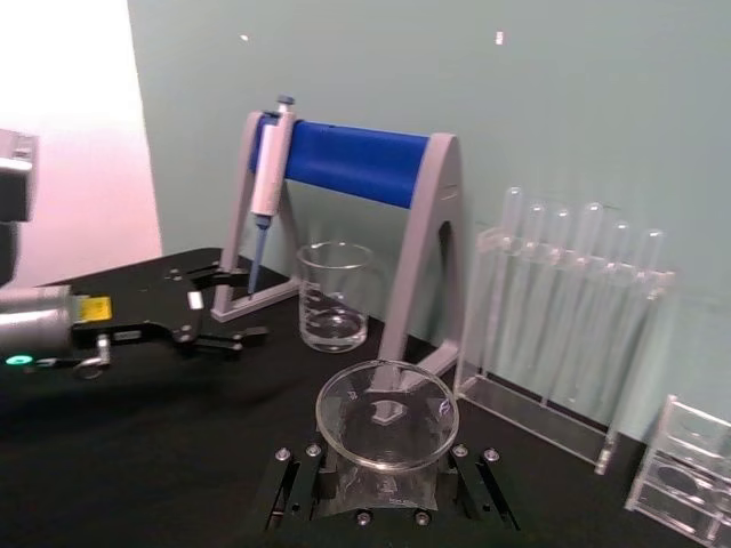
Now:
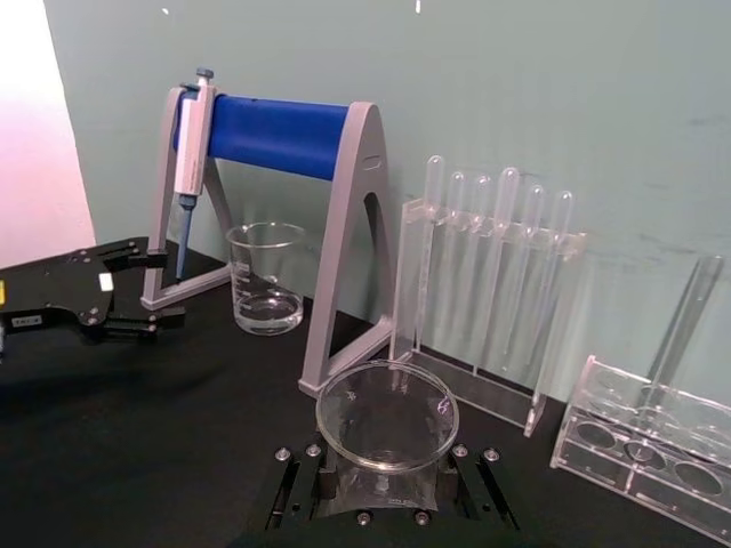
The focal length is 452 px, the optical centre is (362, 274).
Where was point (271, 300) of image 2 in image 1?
[335, 318]
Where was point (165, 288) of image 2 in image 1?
[234, 300]
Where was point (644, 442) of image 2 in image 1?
[729, 492]
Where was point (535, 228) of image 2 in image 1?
[617, 264]
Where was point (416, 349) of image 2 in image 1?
[482, 376]
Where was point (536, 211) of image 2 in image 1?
[619, 247]
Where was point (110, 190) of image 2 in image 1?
[180, 202]
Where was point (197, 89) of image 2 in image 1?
[278, 116]
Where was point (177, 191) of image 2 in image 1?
[254, 211]
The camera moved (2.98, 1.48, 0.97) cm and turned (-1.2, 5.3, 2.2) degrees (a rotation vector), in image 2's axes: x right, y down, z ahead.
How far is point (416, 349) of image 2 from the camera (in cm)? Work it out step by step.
Match in image 1: (482, 376)
Lens distortion: small
With the camera's turn undone = (482, 376) rotated by (1.2, -5.3, -2.2) degrees = (441, 360)
Parallax in x = 441 − 416 = 25 px
Pixels from centre = 441 − 362 = 79 px
Depth = (focal length × move right − pixels from centre × move ahead) / parallax = (452 × 2.98 − 79 × 0.97) / 25 = (1346.96 − 76.63) / 25 = 1270.33 / 25 = 50.8 cm
